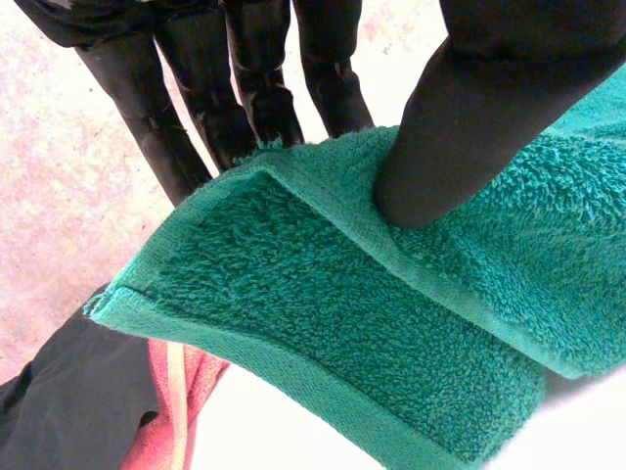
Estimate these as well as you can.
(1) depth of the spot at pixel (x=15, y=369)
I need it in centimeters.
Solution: Approx. 60.6 cm
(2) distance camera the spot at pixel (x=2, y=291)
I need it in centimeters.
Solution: Approx. 58.1 cm
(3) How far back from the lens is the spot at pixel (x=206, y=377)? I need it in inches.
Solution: Approx. 13.4 in
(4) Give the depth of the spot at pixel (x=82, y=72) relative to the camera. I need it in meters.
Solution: Approx. 0.585 m
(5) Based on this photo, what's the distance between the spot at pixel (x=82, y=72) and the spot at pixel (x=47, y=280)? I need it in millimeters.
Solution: Approx. 330 mm
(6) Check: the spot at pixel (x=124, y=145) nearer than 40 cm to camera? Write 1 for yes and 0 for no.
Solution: 0
